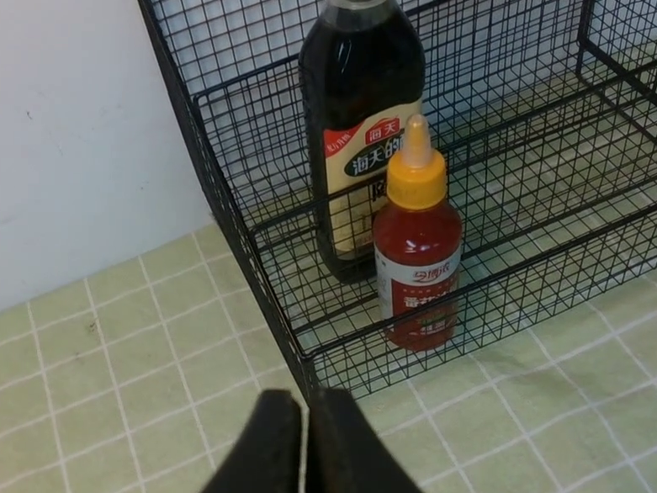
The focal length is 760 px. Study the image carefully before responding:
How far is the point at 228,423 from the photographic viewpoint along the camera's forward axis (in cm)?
52.9

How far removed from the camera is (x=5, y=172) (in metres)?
0.527

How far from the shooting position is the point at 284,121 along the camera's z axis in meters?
0.601

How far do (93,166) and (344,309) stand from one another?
0.215m

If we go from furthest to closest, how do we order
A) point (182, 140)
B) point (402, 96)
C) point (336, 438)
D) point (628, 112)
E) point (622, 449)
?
point (628, 112) → point (182, 140) → point (622, 449) → point (402, 96) → point (336, 438)

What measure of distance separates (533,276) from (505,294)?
3.0cm

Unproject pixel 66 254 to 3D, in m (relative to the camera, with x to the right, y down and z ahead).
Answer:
(-0.212, 0.006, 0.604)

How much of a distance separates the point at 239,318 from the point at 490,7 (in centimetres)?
31.7

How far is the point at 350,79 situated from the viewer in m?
0.404

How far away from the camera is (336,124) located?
42.2 cm

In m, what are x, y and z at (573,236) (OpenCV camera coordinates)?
(0.191, -0.007, 0.607)

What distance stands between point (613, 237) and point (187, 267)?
0.338 m

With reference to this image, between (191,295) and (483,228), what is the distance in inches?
9.52

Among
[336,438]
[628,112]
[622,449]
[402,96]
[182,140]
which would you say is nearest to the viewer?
[336,438]

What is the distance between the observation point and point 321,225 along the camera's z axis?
507 millimetres

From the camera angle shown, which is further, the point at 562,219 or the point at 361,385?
the point at 562,219

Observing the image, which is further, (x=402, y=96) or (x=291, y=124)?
(x=291, y=124)

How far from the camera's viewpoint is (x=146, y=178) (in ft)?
1.924

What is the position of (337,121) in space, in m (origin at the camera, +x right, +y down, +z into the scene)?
(0.005, -0.069, 0.420)

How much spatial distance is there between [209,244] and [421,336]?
22.6 centimetres

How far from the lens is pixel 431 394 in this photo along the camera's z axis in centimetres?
52.9

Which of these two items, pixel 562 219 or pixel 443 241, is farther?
pixel 562 219

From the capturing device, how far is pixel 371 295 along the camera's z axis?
0.581 metres
